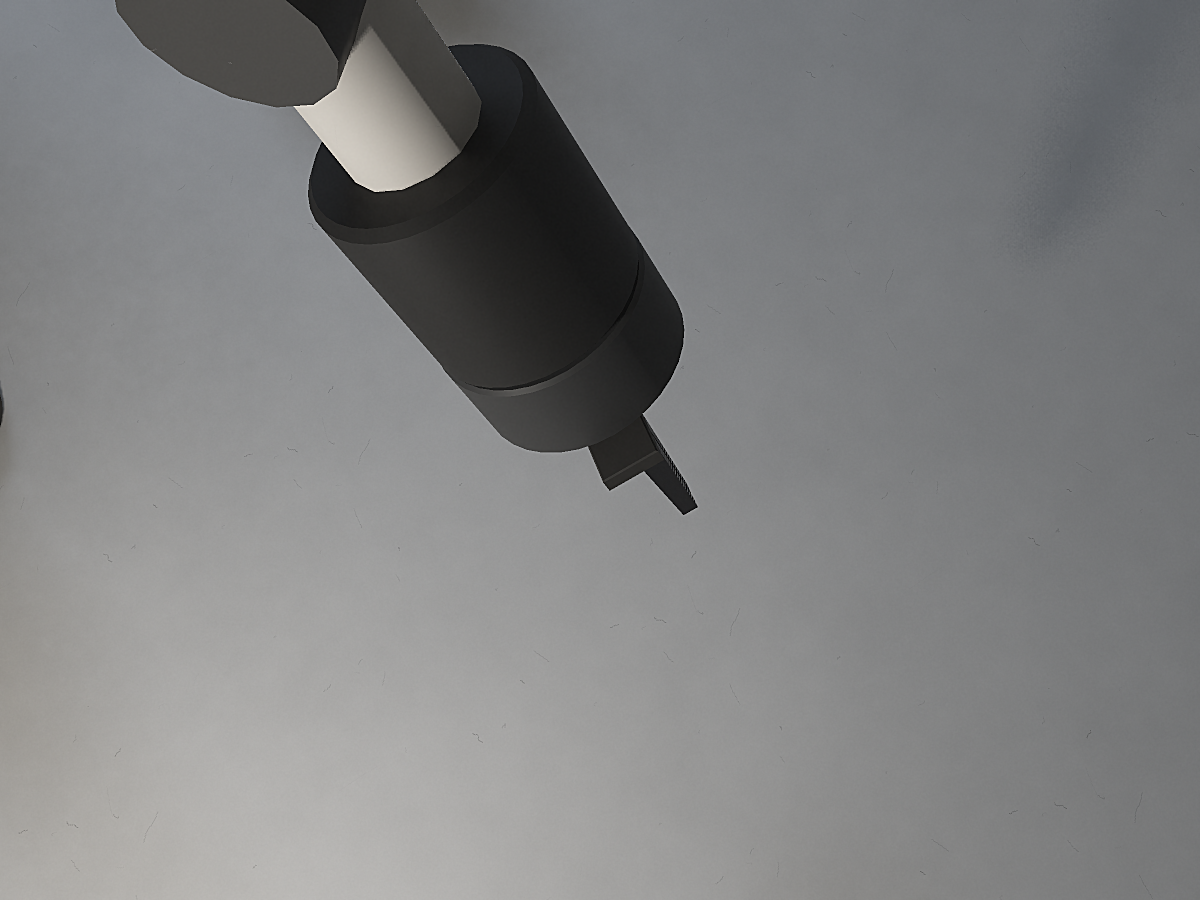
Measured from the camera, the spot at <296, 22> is 331 millimeters away.
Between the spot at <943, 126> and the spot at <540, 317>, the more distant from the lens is the spot at <943, 126>.
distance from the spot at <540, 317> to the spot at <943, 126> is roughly 478 millimeters
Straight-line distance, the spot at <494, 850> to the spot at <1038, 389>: 368 millimeters.
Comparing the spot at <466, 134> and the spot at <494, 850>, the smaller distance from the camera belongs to the spot at <466, 134>.
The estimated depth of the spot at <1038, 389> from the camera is 766 millimeters.
